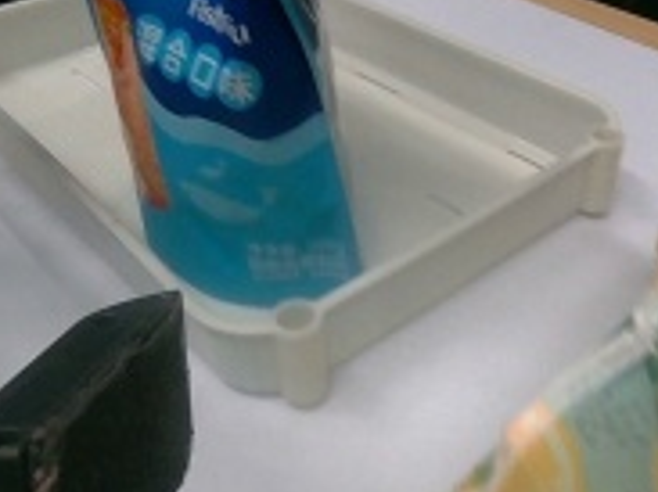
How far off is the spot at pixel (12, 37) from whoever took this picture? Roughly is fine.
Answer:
47 centimetres.
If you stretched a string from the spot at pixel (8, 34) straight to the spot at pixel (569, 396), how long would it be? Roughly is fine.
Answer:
41 centimetres.
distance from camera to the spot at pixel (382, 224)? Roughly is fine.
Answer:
35 centimetres.
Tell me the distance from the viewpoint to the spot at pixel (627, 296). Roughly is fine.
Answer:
30 centimetres.
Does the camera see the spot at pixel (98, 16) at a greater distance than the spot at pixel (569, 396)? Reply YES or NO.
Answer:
YES.
